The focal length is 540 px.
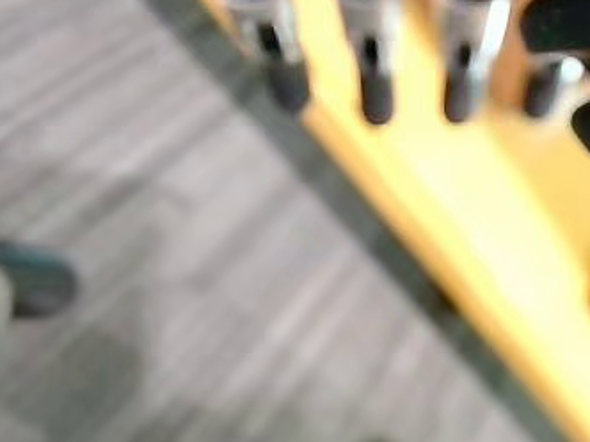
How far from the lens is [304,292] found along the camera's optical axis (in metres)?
0.636

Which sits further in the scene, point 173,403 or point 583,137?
point 173,403

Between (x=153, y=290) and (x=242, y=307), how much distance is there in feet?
0.303

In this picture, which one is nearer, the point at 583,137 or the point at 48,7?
the point at 583,137

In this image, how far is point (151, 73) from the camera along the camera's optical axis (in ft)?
1.967

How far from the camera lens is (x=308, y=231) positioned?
65.1 cm

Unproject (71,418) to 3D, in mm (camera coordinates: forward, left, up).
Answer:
(520, 191, -174)

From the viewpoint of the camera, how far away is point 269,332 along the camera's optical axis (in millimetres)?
610

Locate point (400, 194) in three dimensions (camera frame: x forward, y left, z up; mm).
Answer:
(470, -96, 24)

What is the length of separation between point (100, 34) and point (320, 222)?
30.0cm

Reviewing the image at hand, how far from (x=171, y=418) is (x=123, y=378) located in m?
0.060

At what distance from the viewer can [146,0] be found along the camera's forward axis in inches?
23.97

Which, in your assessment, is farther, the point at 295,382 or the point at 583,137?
the point at 295,382

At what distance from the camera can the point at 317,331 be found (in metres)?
0.634

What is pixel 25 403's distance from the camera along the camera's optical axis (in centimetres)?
50.9

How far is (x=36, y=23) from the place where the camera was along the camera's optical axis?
1.839 feet

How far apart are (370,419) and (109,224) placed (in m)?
0.367

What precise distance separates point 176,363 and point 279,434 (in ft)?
0.453

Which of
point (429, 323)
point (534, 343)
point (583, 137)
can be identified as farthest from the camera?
point (429, 323)

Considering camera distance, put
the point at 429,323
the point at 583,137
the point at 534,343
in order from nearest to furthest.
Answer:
1. the point at 583,137
2. the point at 534,343
3. the point at 429,323

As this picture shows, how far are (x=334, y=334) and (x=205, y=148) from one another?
0.260 m

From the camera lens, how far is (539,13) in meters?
0.061

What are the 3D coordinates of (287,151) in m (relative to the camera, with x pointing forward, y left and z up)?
(0.652, 0.006, 0.083)
